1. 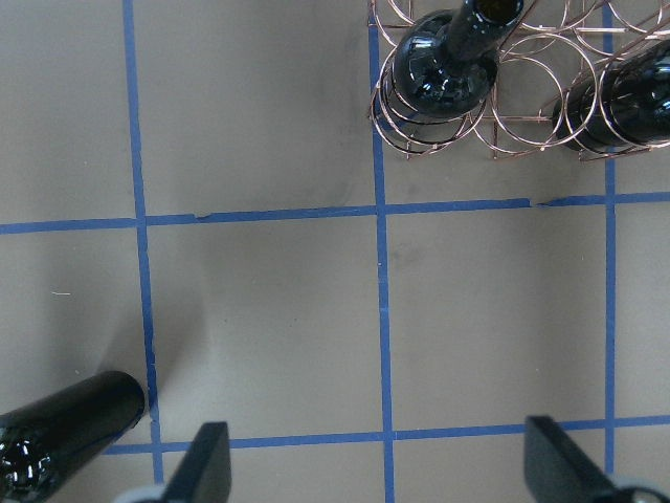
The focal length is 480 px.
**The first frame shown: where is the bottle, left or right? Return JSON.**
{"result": "left"}

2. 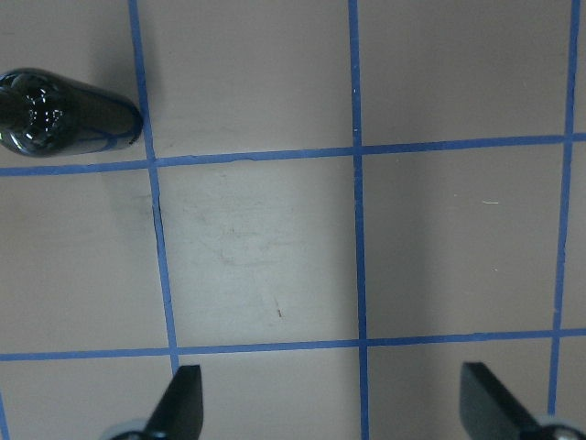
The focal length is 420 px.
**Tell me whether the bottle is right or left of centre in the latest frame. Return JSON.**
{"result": "left"}

